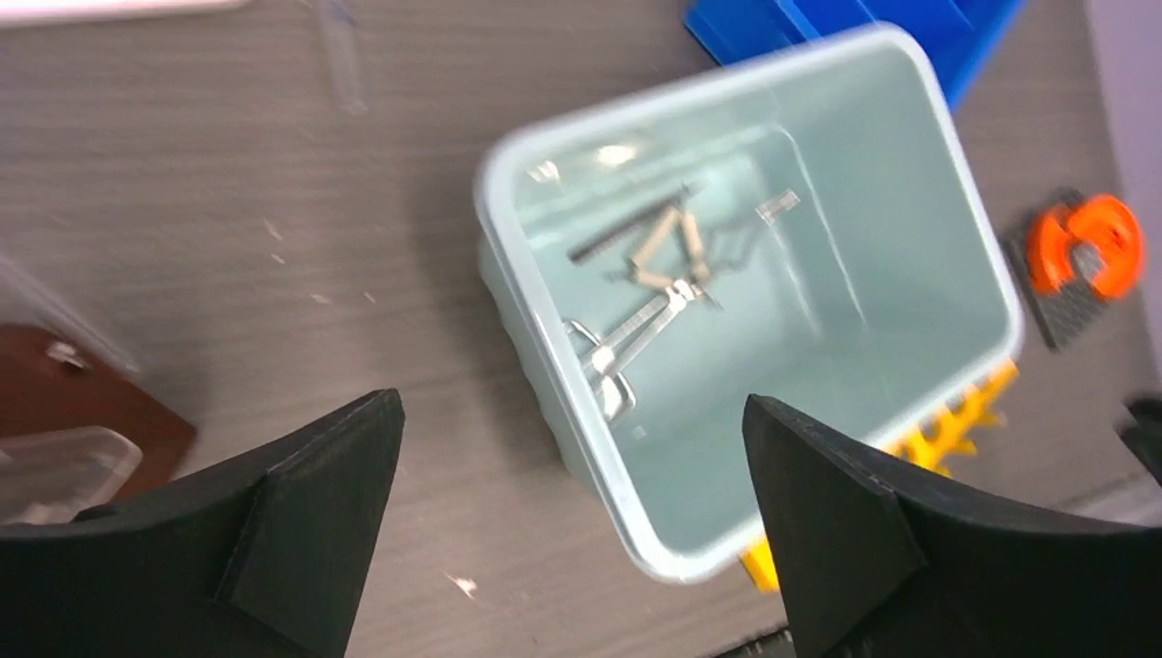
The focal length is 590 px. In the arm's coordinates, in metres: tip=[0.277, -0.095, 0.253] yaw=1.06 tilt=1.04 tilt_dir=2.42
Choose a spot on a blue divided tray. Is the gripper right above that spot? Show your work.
Blue divided tray: at (744, 28)
Where the gripper would land: (443, 405)
Offset right in the image ≈ 0.201 m
Offset up in the image ≈ 0.274 m
Image right, in the arm's axes = (cos(yaw), sin(yaw)) = (cos(1.06), sin(1.06)) = (0.489, 0.872)
Image up, in the arm's axes = (-sin(yaw), cos(yaw)) = (-0.872, 0.489)
Move = offset right · image right + offset up · image up = 0.201 · (0.489, 0.872) + 0.274 · (-0.872, 0.489) = (-0.141, 0.309) m
Goal = tip + move = (0.277, -0.095) + (-0.141, 0.309) = (0.136, 0.214) m
Length of the move = √((-0.141)² + 0.309²) = 0.340 m
Lined up (within 0.02 m)? 0.340 ≥ 0.02, so no
